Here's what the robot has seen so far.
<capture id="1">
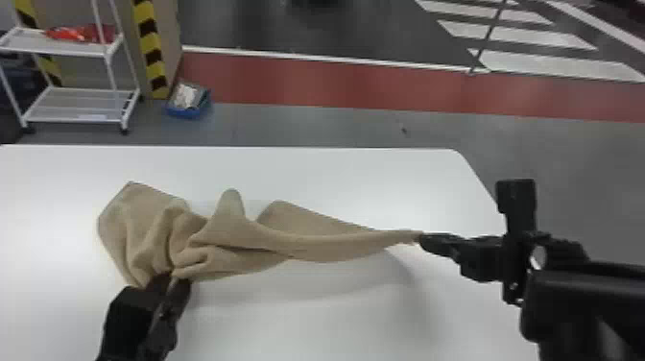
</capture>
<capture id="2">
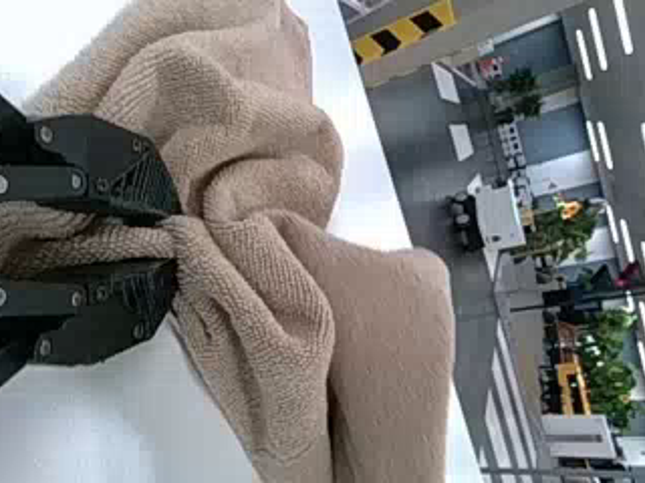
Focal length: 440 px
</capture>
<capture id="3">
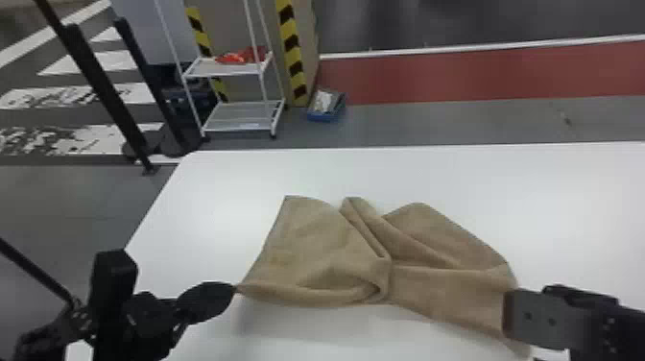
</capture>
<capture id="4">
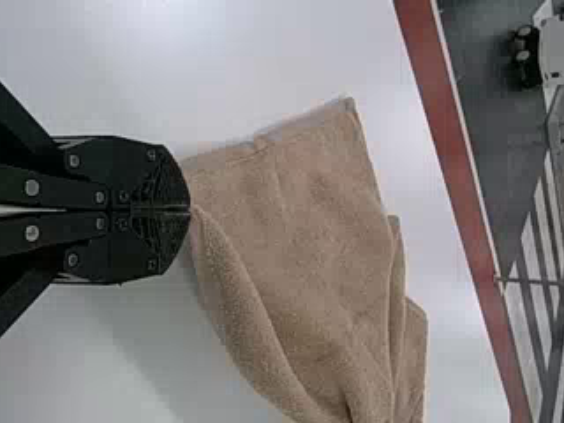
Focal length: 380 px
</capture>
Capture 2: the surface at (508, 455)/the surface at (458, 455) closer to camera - The surface at (458, 455)
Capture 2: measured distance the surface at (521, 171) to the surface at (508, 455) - 31 feet
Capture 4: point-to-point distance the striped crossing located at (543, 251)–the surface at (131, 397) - 19 feet
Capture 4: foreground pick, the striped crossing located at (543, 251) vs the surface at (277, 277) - The surface at (277, 277)
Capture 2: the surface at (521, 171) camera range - 40 feet
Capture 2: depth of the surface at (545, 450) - 22 feet
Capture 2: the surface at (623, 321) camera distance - 33 feet
